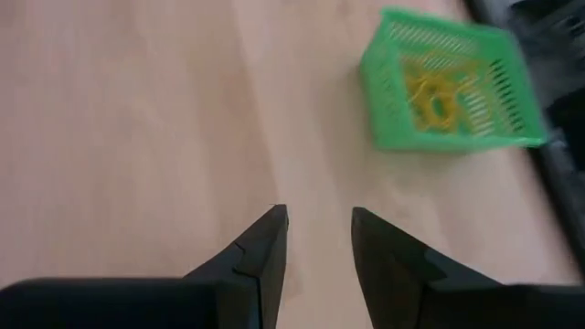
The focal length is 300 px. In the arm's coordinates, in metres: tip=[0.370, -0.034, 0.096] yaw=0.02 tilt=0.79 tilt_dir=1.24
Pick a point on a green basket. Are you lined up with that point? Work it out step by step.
Green basket: at (463, 54)
Going straight down, the gripper lands at: (260, 245)
Offset right in the image: about 0.189 m
Offset up in the image: about 0.186 m
Image right, in the arm's axes = (cos(yaw), sin(yaw)) = (cos(0.02), sin(0.02)) = (1.000, 0.020)
Image up, in the arm's axes = (-sin(yaw), cos(yaw)) = (-0.020, 1.000)
Move = offset right * image right + offset up * image up = 0.189 * (1.000, 0.020) + 0.186 * (-0.020, 1.000) = (0.185, 0.190) m
Goal = tip + move = (0.370, -0.034) + (0.185, 0.190) = (0.555, 0.156) m
Distance to move = sqrt(0.185^2 + 0.190^2) = 0.265 m
Lined up (within 0.02 m)? 0.265 >= 0.02, so no
